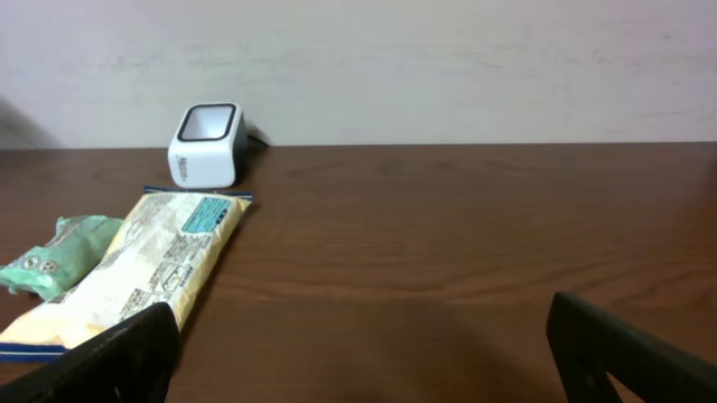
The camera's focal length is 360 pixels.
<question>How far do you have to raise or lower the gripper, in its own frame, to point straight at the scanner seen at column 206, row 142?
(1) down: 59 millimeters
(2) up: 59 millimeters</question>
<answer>(1)</answer>
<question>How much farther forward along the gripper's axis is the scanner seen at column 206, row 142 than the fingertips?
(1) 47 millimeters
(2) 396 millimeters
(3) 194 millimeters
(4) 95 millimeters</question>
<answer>(2)</answer>
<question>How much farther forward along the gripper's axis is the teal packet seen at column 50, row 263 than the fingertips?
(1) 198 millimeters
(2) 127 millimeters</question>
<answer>(1)</answer>
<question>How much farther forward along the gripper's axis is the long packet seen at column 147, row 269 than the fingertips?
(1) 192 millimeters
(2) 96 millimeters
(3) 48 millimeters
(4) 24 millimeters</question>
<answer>(1)</answer>
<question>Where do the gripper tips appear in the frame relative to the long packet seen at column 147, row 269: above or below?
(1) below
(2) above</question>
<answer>(1)</answer>
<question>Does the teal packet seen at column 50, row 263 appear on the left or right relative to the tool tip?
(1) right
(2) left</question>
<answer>(2)</answer>
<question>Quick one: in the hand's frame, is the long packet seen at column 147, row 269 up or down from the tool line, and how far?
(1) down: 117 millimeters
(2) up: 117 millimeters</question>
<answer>(1)</answer>
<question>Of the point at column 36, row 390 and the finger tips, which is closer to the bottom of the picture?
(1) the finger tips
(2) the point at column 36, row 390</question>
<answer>(2)</answer>
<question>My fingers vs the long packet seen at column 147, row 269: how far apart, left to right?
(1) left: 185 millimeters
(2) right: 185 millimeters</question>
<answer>(1)</answer>
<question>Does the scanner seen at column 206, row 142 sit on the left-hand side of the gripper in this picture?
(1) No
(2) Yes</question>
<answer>(2)</answer>
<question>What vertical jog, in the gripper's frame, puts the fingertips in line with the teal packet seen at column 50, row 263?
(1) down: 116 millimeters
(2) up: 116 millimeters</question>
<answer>(1)</answer>
